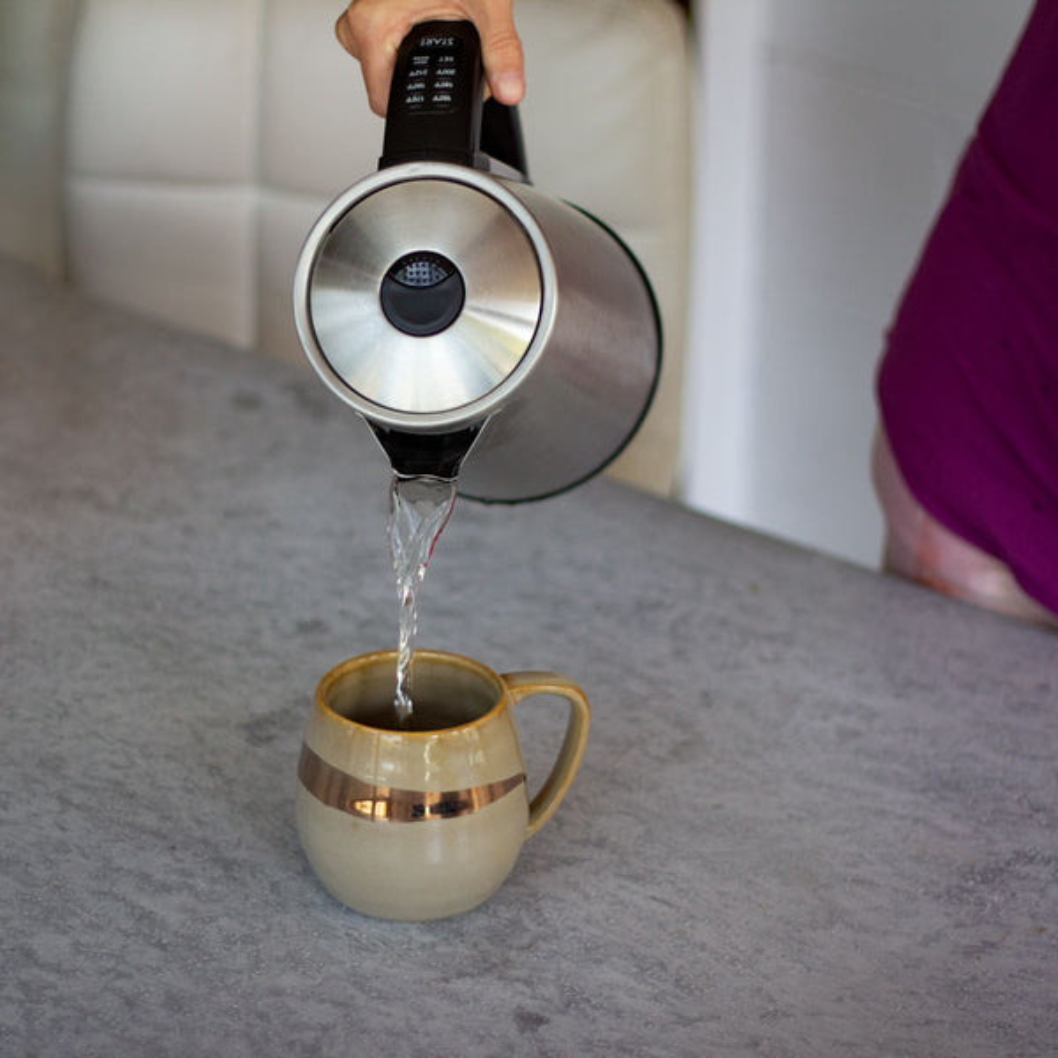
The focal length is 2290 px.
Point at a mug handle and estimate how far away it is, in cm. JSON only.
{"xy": [568, 745], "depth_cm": 109.5}
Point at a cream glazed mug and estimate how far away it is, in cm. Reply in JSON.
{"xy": [424, 782], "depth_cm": 101.2}
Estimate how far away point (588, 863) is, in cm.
111.6
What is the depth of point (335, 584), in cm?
143.7
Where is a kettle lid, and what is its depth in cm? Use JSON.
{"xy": [418, 293], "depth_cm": 97.3}
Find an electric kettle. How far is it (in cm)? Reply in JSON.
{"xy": [475, 297], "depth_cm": 97.5}
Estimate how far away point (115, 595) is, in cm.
139.5
